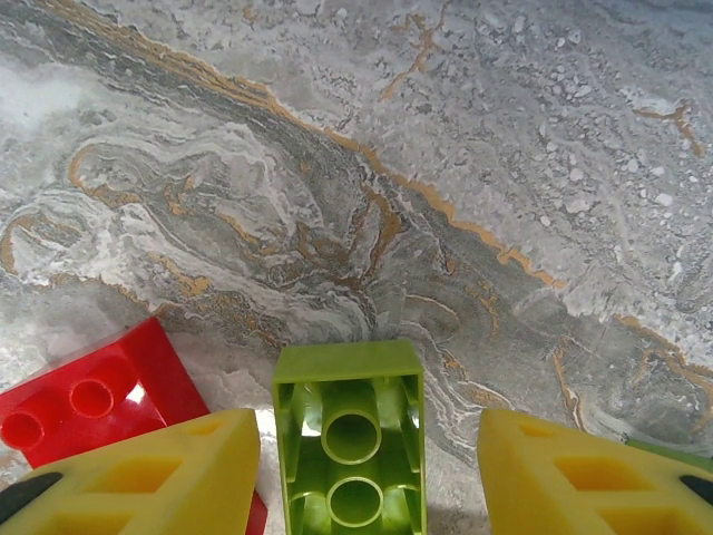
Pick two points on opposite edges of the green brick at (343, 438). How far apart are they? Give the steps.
Physical size ≈ 3.1 cm
Endpoints: (277, 440), (423, 437)
Apparent size = √((423 − 277)² + (440 − 437)²) = 146 px
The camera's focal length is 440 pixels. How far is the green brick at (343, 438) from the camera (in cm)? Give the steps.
Depth = focal length × physical size / apparent size = 440 × 3.1 / 146 = 9.3 cm
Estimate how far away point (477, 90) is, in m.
0.103
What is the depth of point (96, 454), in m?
0.070
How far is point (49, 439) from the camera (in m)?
0.093
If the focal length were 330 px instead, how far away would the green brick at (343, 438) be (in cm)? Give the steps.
Depth = focal length × physical size / apparent size = 330 × 3.1 / 146 = 7.0 cm
